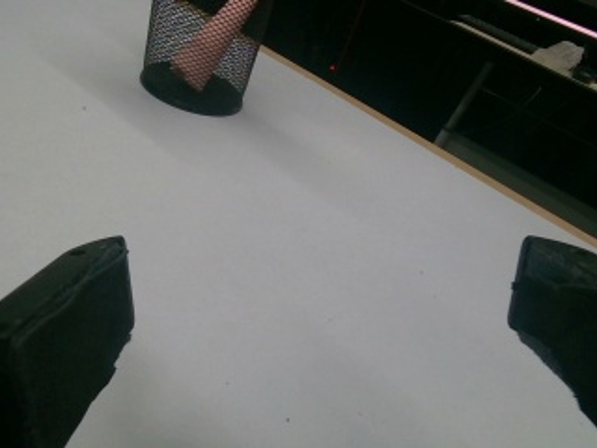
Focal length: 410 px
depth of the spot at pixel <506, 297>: 10 inches.
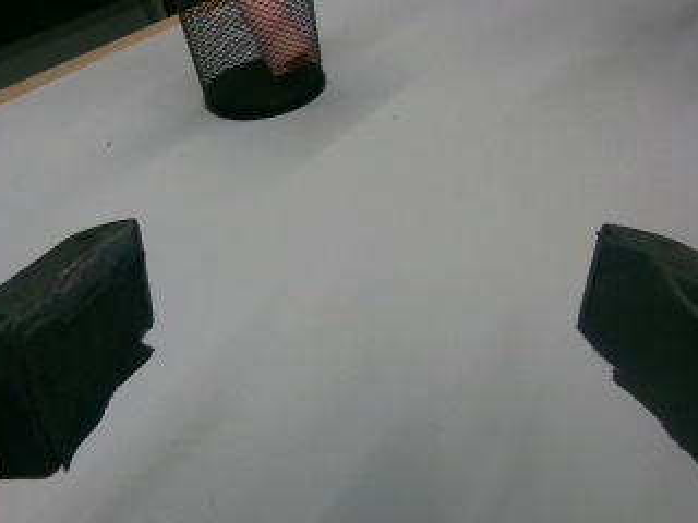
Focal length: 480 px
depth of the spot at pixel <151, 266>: 8 inches.
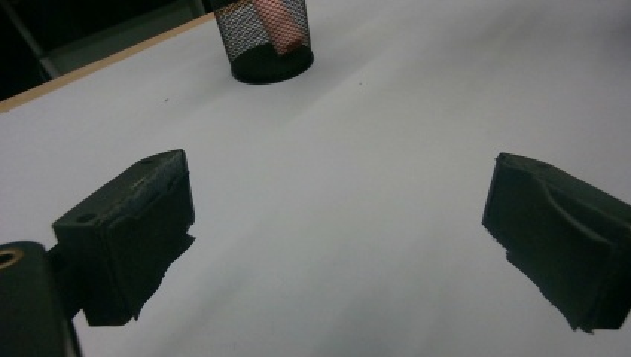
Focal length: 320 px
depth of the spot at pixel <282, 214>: 7 inches.
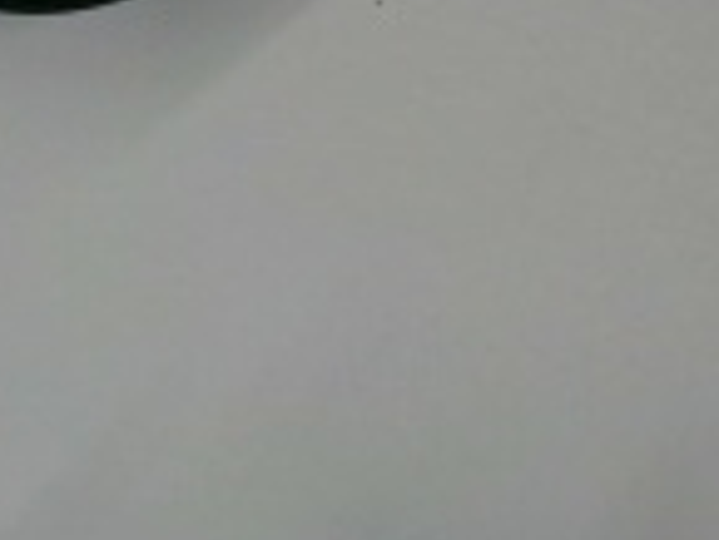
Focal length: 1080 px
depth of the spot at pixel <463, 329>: 8 inches.
